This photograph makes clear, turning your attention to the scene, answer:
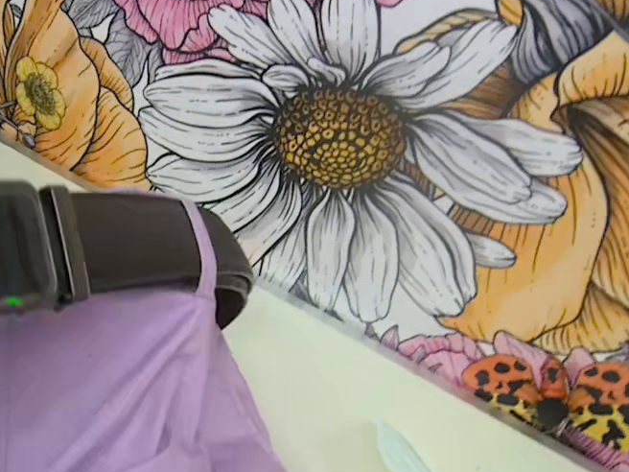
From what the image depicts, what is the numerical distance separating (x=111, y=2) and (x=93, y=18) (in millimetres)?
23

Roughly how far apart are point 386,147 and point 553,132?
0.370 feet

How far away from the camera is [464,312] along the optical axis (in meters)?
0.57

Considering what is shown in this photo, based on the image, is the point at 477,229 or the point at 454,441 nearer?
the point at 454,441

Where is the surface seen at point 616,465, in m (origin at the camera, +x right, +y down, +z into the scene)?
(0.247, 0.184, 0.591)

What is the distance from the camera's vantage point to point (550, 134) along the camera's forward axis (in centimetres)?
50.4

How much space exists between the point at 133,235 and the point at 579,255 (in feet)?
1.27

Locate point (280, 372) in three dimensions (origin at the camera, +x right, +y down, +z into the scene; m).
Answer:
(-0.029, 0.098, 0.484)

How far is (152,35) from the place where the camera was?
1.785 ft

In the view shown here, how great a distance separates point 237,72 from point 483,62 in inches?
7.24

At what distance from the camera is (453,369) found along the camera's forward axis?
0.60m

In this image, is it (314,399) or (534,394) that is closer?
(314,399)

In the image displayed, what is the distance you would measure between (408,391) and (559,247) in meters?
0.15

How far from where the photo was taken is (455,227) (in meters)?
0.55

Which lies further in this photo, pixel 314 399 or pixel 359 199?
pixel 359 199

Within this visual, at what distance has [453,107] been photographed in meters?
0.51

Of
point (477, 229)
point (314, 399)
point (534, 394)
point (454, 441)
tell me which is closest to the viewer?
point (314, 399)

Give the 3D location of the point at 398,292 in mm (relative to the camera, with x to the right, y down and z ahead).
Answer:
(66, 48, 579)

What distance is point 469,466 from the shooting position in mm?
492

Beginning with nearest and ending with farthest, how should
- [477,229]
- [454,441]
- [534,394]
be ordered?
[454,441] < [477,229] < [534,394]

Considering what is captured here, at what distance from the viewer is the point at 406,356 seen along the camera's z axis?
1.975 ft

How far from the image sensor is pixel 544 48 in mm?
484

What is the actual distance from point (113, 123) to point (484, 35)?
1.030 feet
